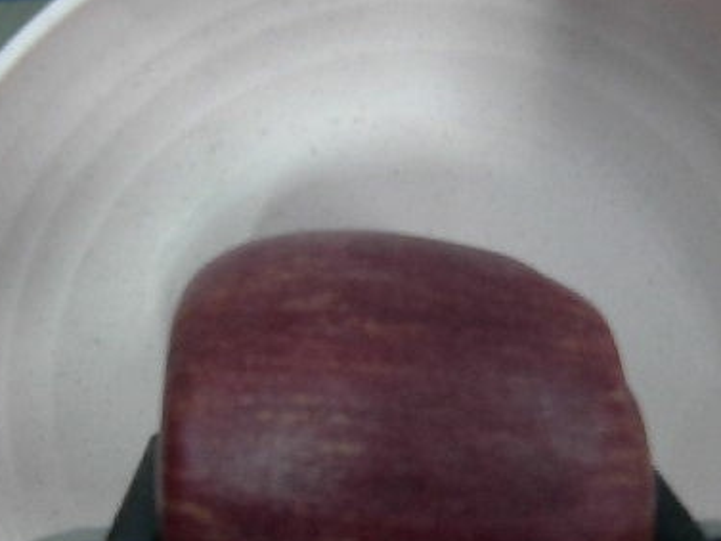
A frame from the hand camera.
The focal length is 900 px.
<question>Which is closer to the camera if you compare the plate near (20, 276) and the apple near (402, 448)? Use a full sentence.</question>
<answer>Checking the plate near (20, 276) against the apple near (402, 448), the one with less depth is the apple.</answer>
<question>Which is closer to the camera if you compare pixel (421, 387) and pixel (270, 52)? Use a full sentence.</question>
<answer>Checking pixel (421, 387) against pixel (270, 52), the one with less depth is pixel (421, 387).</answer>
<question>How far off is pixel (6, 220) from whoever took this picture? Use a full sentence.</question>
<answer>The distance from the camera to pixel (6, 220) is 15.5 cm.</answer>
